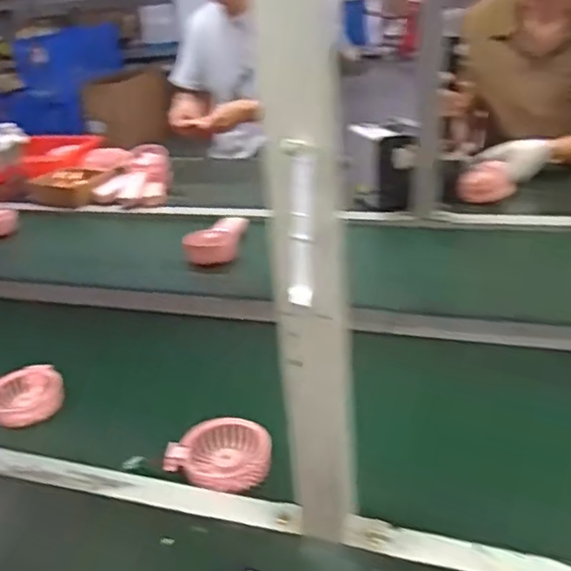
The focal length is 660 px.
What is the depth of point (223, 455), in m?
0.690
